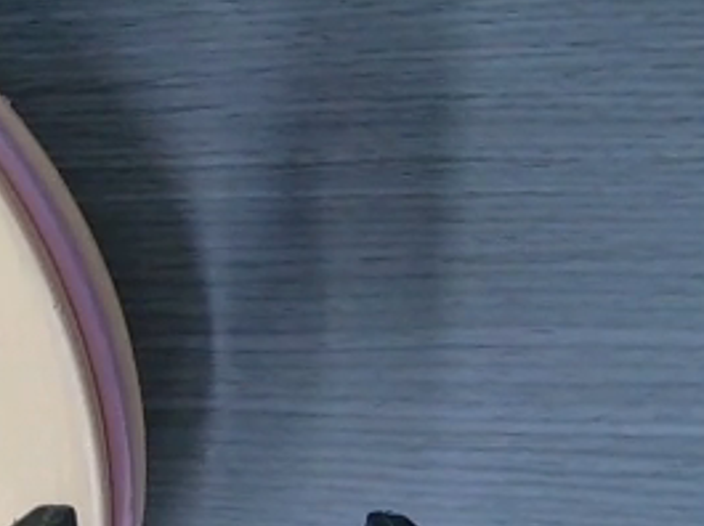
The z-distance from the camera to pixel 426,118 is 20.0 centimetres.
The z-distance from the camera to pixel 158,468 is 22.3 centimetres.
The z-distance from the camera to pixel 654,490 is 20.8 centimetres.
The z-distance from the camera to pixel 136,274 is 21.5 centimetres.
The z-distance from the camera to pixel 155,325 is 21.7 centimetres.
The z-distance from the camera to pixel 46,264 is 16.6 centimetres.
